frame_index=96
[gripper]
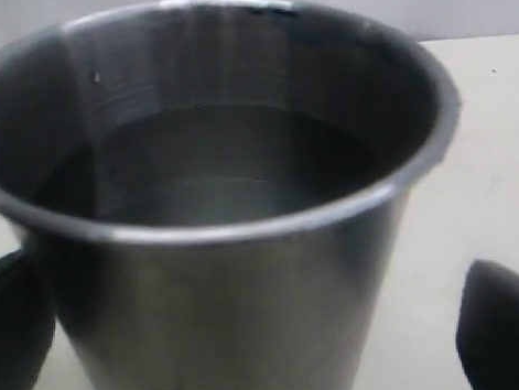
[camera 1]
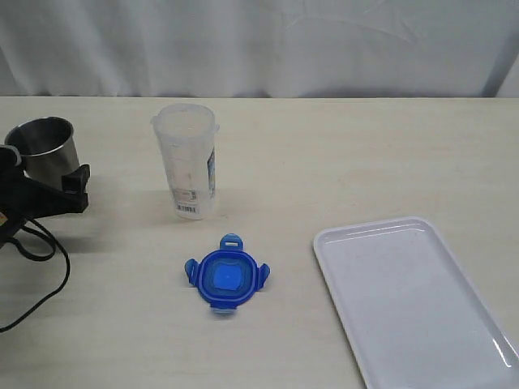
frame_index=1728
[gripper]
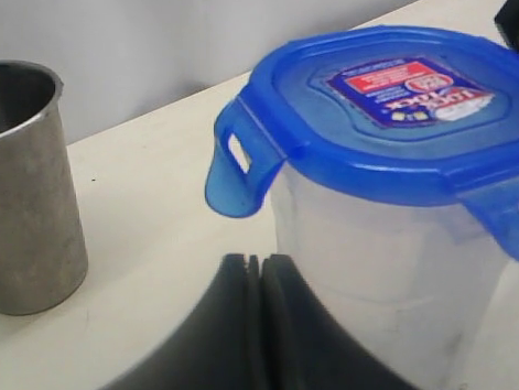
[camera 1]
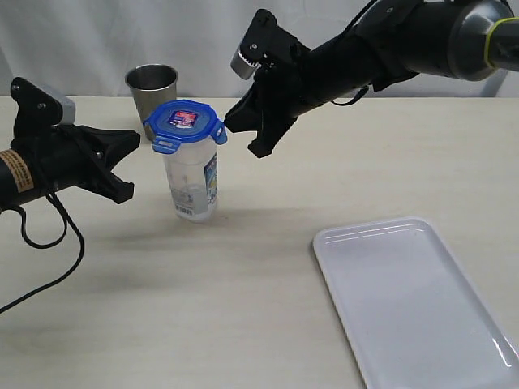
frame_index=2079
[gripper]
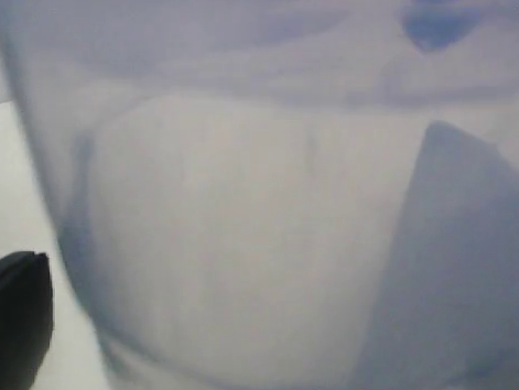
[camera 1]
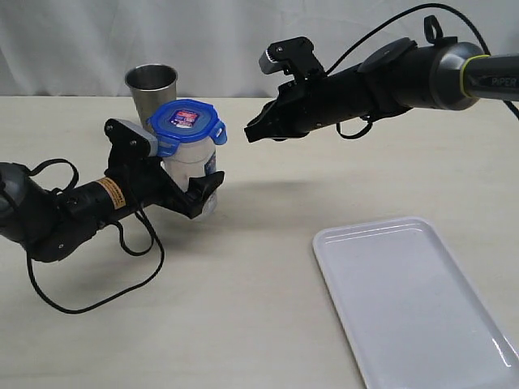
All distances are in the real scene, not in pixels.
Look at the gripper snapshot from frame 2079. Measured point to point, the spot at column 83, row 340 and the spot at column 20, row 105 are eighteen centimetres apart.
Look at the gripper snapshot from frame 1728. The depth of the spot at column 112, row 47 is forty-four centimetres.
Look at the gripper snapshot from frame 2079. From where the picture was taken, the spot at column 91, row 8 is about thirty centimetres away.
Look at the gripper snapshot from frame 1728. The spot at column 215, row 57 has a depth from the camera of fifty-one centimetres.
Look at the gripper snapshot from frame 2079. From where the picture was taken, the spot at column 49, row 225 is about twenty-six centimetres away.
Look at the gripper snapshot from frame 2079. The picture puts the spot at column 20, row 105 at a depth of thirty-three centimetres.
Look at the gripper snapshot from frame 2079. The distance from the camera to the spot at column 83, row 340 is twenty-one centimetres.
